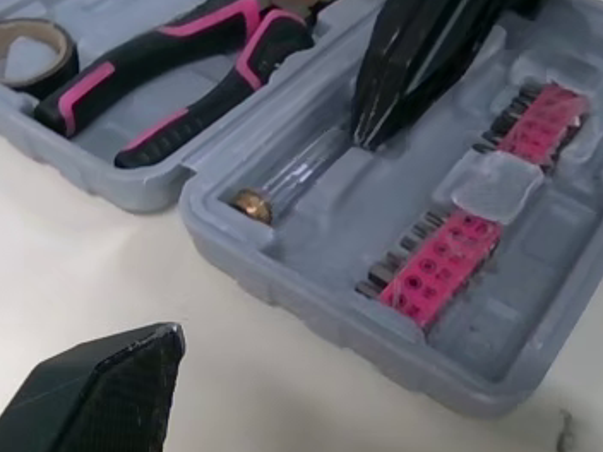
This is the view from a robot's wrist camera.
the surface at [381, 103] camera depth	23 centimeters
the surface at [293, 50] vs the surface at [511, 257] nearer	the surface at [511, 257]
the surface at [9, 249] to the surface at [117, 5] dist	12 centimeters
the surface at [146, 59] rearward offset from the surface at [446, 211]	4 centimeters
camera depth of the surface at [117, 5]	29 centimeters
